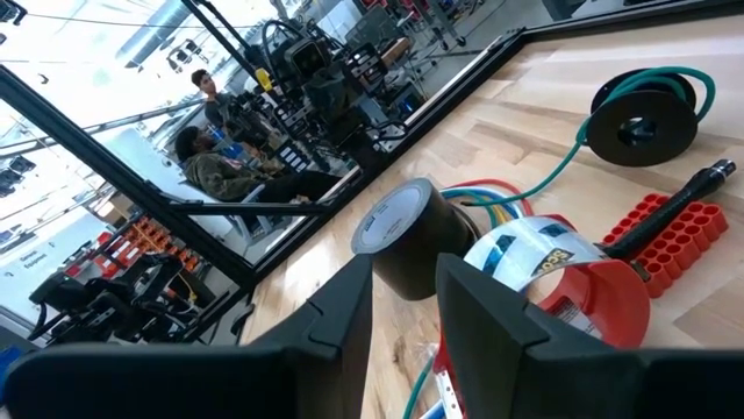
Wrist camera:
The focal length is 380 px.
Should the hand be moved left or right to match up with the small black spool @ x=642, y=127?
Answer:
right
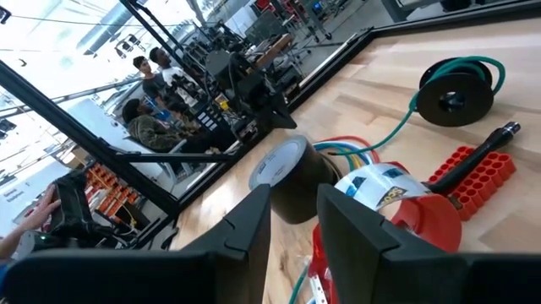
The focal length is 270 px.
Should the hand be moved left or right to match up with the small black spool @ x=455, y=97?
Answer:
right
